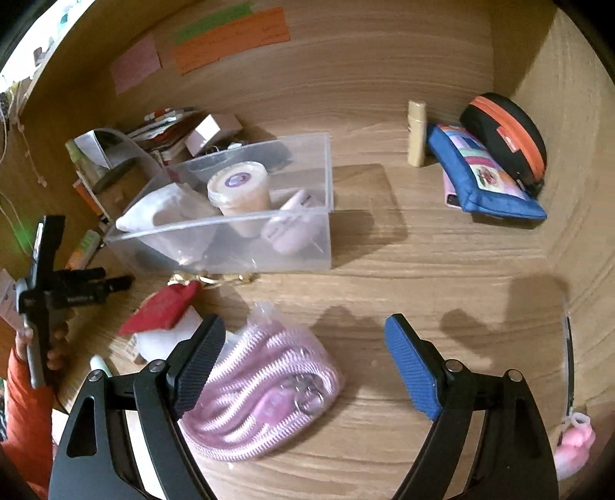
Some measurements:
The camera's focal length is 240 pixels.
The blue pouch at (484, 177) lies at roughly 0.182 m from the camera.
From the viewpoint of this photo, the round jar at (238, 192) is 0.220 m away.
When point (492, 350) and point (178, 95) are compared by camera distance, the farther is point (178, 95).
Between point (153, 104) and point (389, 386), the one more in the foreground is point (389, 386).
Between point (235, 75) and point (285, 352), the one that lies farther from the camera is point (235, 75).
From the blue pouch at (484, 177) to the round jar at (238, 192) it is 0.252 m.
